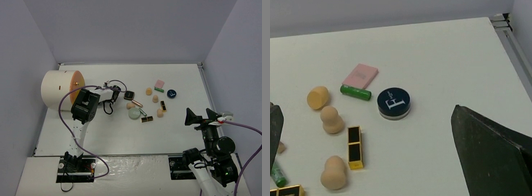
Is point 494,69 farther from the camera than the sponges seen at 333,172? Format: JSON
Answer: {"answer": true}
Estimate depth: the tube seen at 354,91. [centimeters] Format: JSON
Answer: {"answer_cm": 58.5}
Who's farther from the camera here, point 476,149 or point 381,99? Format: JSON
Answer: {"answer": "point 381,99"}
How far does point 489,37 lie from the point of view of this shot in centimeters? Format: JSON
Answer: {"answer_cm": 70.2}
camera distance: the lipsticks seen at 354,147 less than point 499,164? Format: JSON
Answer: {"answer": false}
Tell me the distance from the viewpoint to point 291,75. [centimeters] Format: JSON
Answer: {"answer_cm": 65.4}
